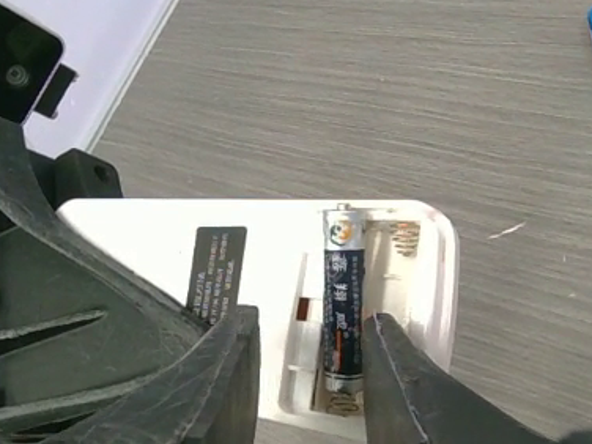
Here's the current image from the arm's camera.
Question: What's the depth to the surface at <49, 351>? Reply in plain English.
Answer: The surface at <49, 351> appears at a camera distance of 18.4 centimetres.

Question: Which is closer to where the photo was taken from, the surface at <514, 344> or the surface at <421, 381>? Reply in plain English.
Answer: Between the surface at <421, 381> and the surface at <514, 344>, the nearer to the camera turns out to be the surface at <421, 381>.

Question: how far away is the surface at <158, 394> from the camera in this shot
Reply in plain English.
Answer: Looking through the camera, the surface at <158, 394> is about 9.6 centimetres away.

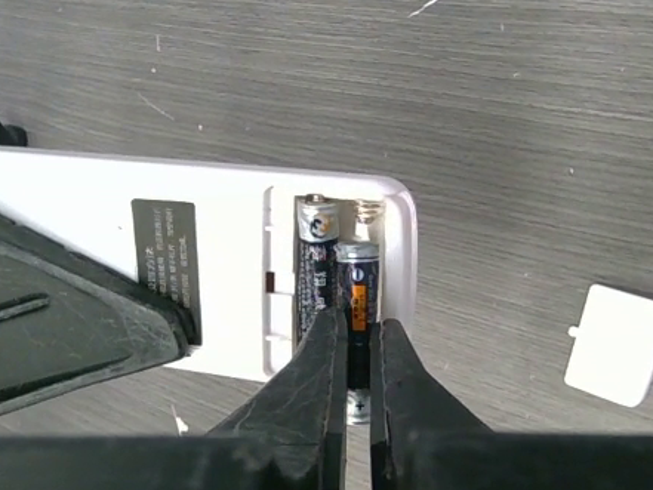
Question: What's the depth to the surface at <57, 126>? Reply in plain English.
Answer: The surface at <57, 126> appears at a camera distance of 47.3 centimetres.

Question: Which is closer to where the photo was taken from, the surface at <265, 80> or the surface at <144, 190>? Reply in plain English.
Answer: Between the surface at <144, 190> and the surface at <265, 80>, the nearer to the camera turns out to be the surface at <144, 190>.

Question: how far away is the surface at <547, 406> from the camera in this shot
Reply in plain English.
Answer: Looking through the camera, the surface at <547, 406> is about 29.7 centimetres away.

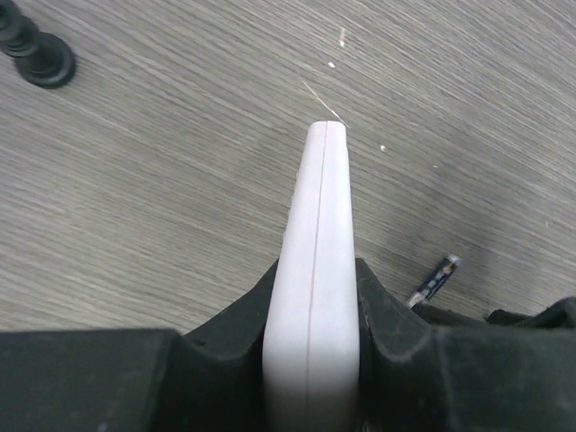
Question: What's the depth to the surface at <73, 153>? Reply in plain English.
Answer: The surface at <73, 153> appears at a camera distance of 21.3 centimetres.

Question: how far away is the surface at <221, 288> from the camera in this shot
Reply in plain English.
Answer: Looking through the camera, the surface at <221, 288> is about 22.6 centimetres away.

